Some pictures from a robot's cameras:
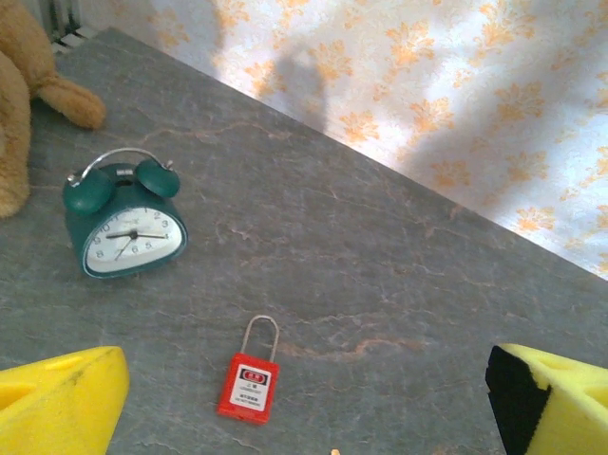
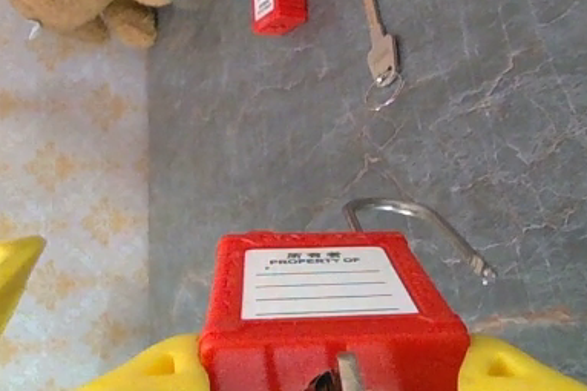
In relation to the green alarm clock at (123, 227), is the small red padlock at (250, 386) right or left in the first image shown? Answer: right
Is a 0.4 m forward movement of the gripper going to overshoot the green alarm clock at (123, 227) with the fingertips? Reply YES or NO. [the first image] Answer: YES
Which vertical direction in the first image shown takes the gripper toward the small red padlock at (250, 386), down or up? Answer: down
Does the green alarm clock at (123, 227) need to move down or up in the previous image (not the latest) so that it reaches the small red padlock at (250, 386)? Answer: down
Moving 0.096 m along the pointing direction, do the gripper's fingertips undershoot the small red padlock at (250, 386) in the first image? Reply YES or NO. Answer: YES
